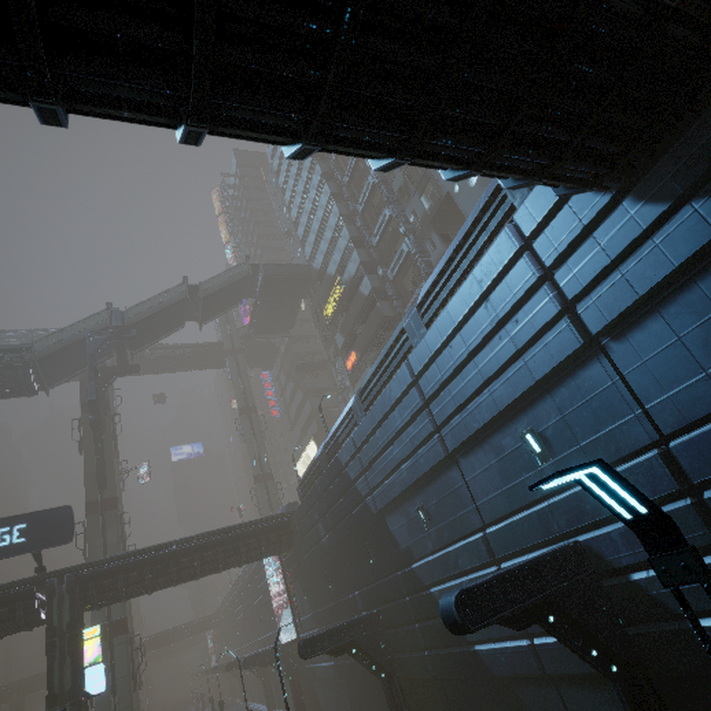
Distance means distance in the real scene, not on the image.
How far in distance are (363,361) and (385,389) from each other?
73.1 feet

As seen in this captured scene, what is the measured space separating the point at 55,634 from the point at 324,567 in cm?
1397

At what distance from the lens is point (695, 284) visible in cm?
724

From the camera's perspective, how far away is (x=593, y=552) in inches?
356

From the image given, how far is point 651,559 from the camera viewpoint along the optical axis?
3422 millimetres

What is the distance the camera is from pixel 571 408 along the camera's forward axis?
9548mm

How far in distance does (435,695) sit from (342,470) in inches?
376

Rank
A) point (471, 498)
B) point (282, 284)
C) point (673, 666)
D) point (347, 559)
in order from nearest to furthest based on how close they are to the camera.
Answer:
1. point (673, 666)
2. point (471, 498)
3. point (347, 559)
4. point (282, 284)

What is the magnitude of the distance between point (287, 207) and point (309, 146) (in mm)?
55844

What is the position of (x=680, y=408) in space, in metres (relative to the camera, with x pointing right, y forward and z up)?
(5.80, 7.55, -0.94)

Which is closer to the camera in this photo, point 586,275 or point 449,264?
point 586,275

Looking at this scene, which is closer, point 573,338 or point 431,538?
point 573,338

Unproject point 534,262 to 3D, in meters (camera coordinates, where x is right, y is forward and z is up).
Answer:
(4.13, 10.01, 2.13)

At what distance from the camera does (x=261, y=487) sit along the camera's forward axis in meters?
50.7

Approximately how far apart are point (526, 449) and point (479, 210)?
6491 mm

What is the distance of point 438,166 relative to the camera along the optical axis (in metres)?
7.05

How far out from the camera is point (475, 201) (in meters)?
29.3

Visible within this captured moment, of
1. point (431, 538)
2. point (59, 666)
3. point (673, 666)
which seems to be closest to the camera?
point (673, 666)

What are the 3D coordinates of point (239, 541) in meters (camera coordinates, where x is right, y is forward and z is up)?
(-7.33, 27.82, -11.83)

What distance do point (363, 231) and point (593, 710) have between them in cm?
3535

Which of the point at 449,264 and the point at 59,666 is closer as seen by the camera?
the point at 449,264

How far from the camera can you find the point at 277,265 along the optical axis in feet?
158

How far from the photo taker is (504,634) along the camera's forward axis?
11.7m
